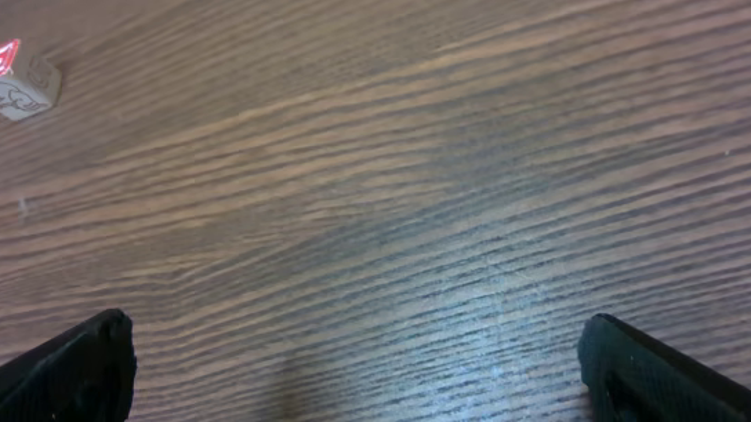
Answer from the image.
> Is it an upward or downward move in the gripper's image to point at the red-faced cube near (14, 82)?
up
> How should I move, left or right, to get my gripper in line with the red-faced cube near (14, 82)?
left
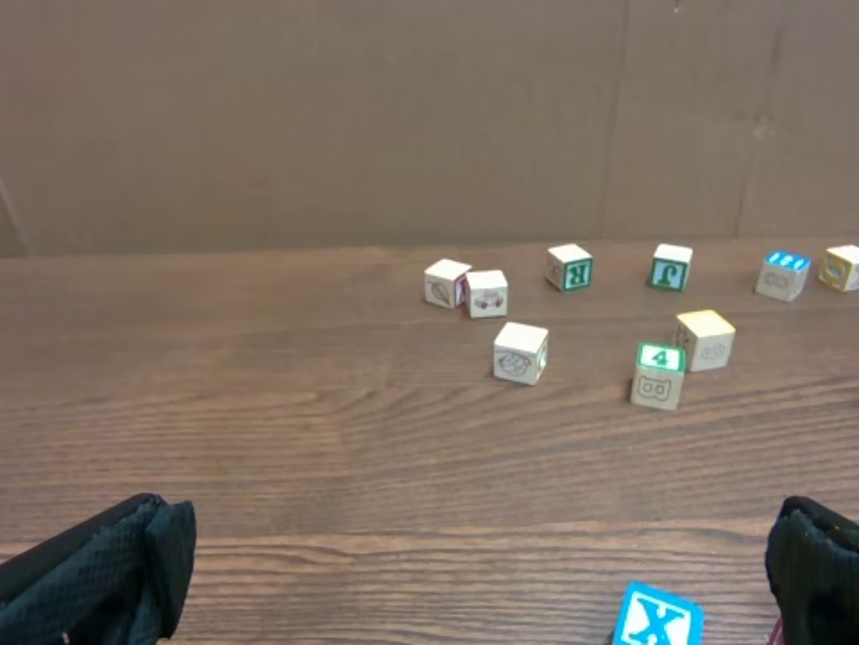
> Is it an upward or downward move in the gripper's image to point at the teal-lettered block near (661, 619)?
down
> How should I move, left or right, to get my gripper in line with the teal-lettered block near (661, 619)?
right
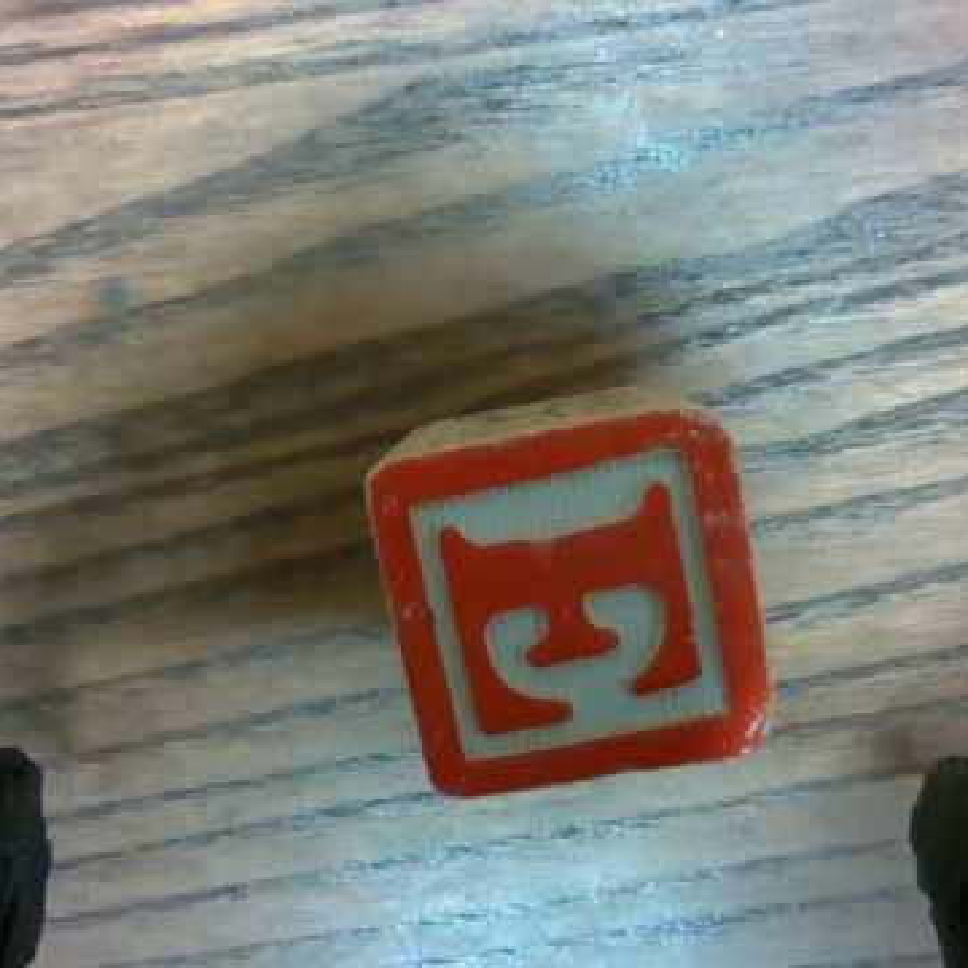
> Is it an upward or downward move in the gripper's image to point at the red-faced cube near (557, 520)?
up
